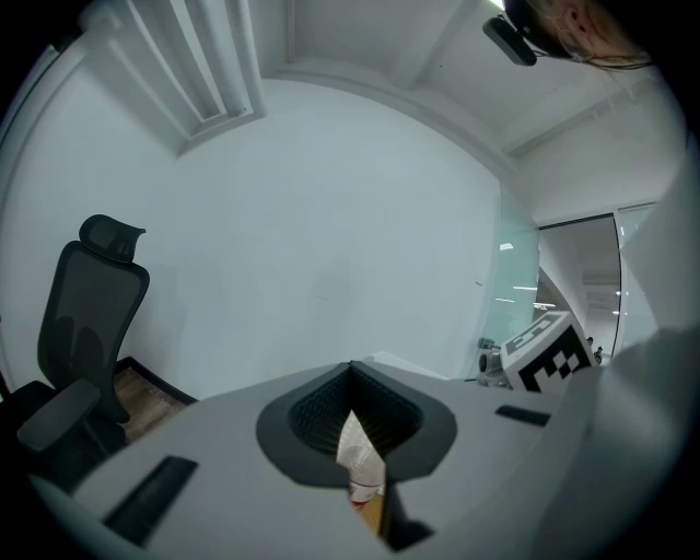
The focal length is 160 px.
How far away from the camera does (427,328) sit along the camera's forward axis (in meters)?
0.959

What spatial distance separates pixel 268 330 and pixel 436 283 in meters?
1.011

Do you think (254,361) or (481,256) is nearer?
(254,361)

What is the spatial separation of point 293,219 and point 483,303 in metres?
1.428

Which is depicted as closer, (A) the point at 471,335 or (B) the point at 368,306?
(B) the point at 368,306

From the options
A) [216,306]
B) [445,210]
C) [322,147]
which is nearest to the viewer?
[216,306]

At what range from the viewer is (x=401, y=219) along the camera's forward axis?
0.906 metres

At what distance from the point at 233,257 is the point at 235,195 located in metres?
0.346

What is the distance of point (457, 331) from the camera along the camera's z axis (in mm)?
1012

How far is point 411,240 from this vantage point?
92.1cm

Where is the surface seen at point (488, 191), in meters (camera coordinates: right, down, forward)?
(1.182, -0.765, 1.058)

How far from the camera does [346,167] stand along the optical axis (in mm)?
837

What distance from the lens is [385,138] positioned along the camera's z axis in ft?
2.873

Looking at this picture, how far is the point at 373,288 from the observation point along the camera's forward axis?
0.885m

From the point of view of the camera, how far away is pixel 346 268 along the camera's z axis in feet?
2.806

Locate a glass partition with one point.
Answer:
(514, 283)

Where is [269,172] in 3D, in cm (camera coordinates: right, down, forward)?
(-43.9, -60.3, 76.1)

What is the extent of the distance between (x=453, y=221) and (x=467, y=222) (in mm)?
148
